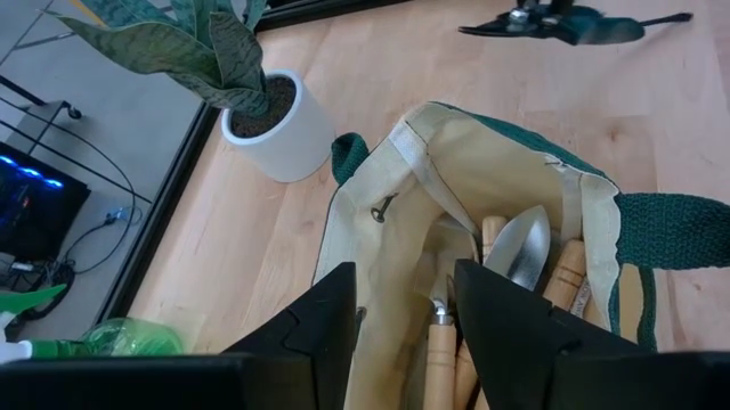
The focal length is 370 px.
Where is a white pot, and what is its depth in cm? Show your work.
Location: (288, 152)
Edges: (250, 158), (315, 101)
Size in the image = √((315 - 250)² + (158 - 101)²) = 86 px
Actual size ≈ 8.5 cm
Distance = focal length · actual size / size in the image = 370 · 8.5 / 86 = 36.6 cm
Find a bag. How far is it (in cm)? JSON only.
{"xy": [460, 165], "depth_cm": 22.2}
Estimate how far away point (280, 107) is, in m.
0.352
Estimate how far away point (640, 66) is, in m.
0.312
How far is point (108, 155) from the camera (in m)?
2.195
